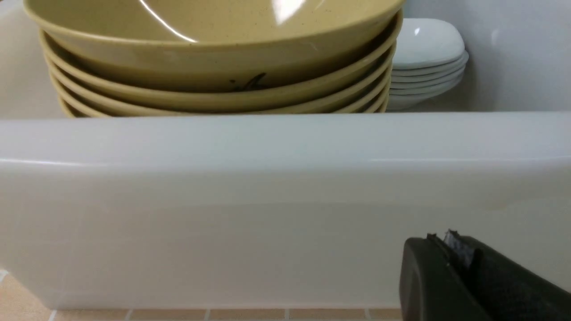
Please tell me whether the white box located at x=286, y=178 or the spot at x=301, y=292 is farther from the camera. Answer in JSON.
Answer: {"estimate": "spot at x=301, y=292"}
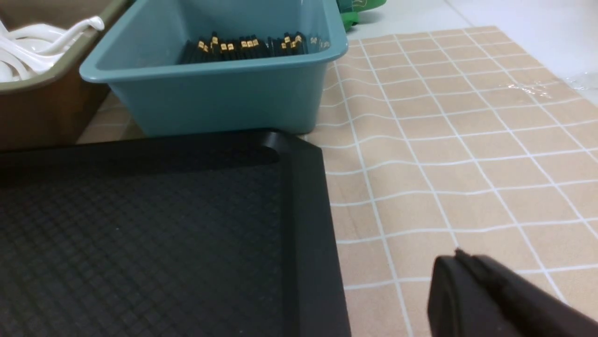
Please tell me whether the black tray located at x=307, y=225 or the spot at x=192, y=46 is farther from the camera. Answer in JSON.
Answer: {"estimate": "spot at x=192, y=46"}
